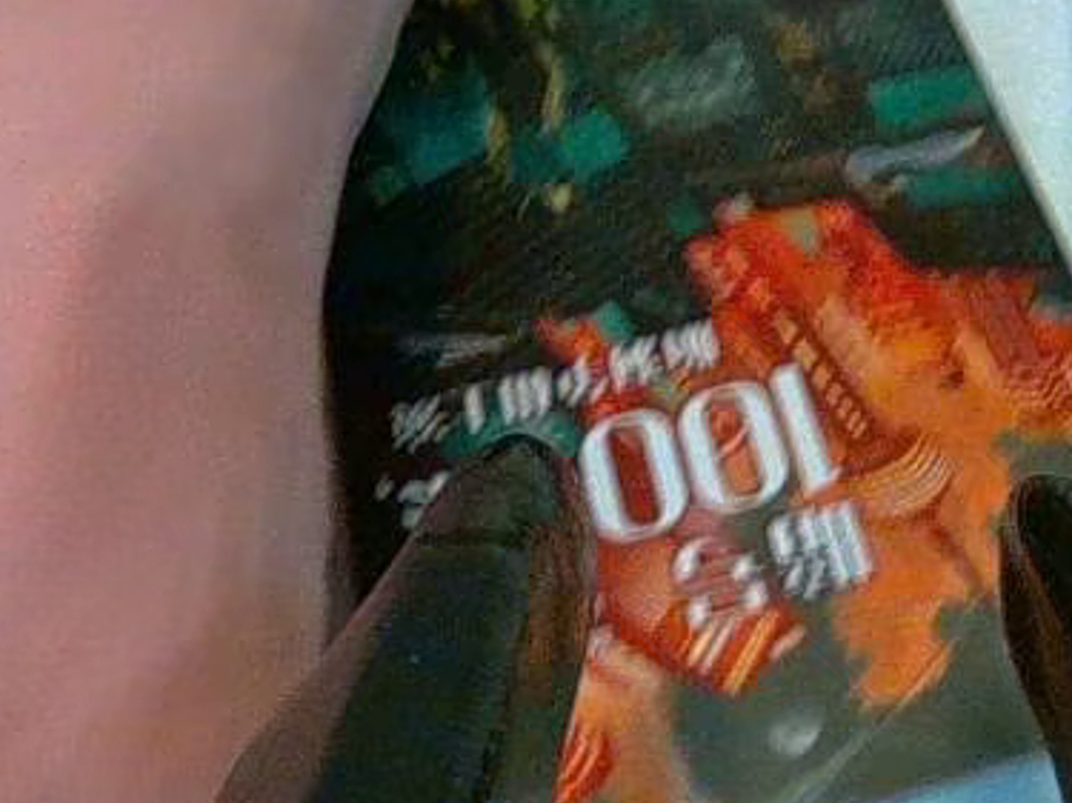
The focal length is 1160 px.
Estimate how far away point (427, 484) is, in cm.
21.4
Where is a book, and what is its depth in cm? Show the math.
Pixel: (690, 218)
Opposite edges: (345, 489), (1063, 257)
Size in pixels = √((1063 - 345)² + (489 - 257)²) = 755 px
True size ≈ 14.2 cm
Depth = focal length · true size / size in pixels = 1160 · 14.2 / 755 = 21.8 cm
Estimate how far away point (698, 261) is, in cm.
22.8
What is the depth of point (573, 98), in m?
0.25
